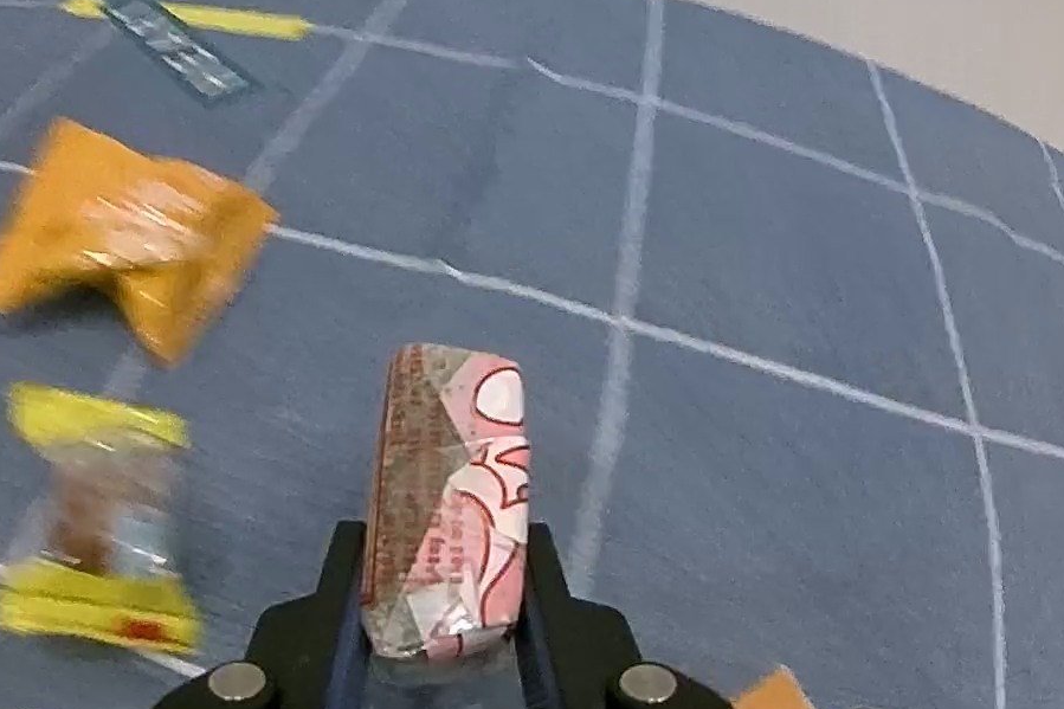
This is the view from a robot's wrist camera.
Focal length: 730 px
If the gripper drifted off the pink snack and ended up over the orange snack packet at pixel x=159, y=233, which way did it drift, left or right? left
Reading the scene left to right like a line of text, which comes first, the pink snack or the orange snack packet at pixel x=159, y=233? the orange snack packet
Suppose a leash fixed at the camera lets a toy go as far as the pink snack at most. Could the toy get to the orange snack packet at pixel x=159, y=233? no
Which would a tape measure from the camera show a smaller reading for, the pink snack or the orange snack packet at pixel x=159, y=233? the pink snack
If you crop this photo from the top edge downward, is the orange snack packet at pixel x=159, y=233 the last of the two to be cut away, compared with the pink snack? no
